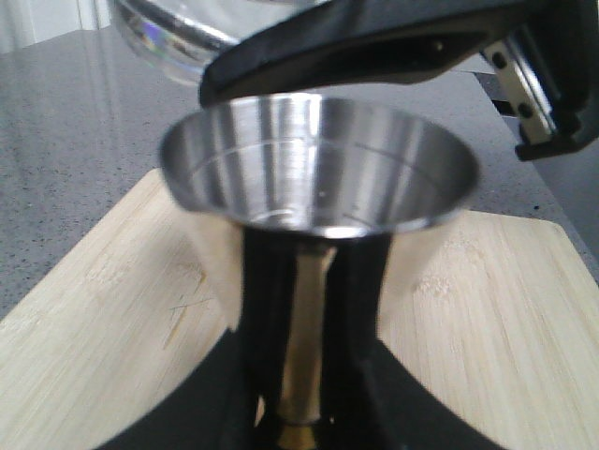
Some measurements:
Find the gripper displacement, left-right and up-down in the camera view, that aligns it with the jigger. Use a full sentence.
Relative to where the gripper currently aims, the jigger lies 0.3 cm to the right and 4.3 cm up.

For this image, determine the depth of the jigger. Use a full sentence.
The jigger is at a depth of 8.6 cm.

